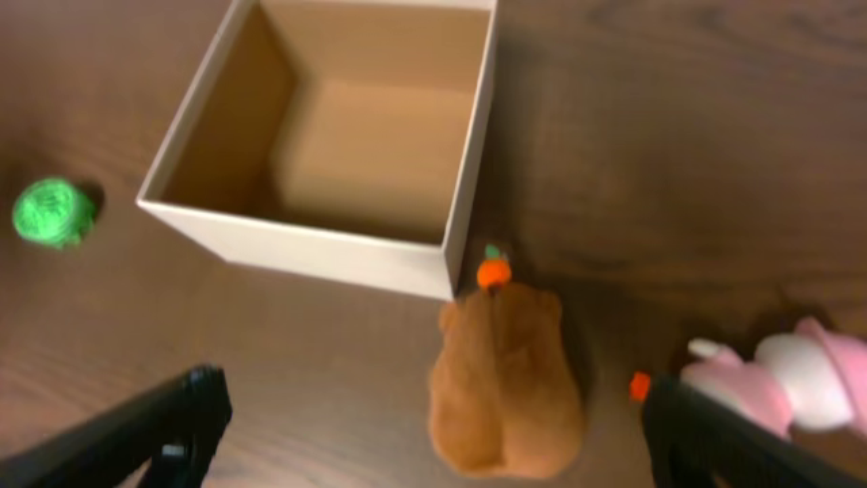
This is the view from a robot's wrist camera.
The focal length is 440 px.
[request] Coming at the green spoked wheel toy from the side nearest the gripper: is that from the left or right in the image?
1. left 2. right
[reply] 2.
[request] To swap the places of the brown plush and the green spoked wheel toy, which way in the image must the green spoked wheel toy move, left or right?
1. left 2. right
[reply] 2.
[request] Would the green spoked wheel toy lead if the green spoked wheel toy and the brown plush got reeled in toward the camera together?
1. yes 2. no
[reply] 2.
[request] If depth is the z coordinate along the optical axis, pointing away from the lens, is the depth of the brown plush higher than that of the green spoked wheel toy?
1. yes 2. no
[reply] 2.
